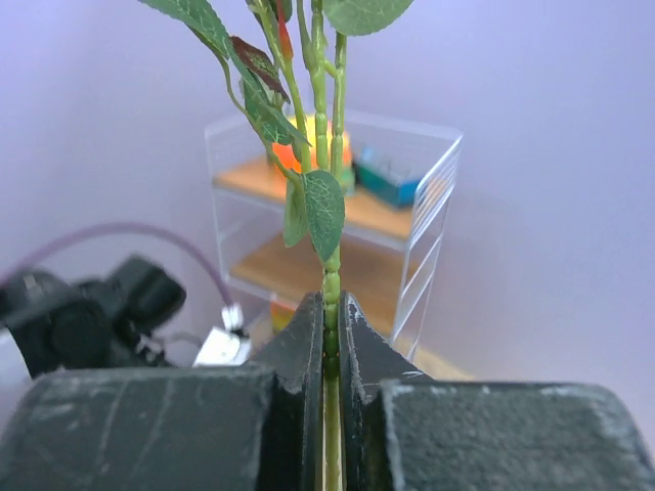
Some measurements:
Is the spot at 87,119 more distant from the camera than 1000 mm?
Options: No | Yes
No
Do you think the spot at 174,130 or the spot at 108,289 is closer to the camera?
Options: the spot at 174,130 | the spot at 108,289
the spot at 108,289
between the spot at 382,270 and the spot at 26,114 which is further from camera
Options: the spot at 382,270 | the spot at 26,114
the spot at 382,270
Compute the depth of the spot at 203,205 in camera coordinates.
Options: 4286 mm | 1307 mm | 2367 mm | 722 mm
722 mm
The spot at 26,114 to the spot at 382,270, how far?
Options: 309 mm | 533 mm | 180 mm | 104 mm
533 mm
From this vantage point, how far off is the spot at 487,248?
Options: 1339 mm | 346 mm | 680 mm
680 mm
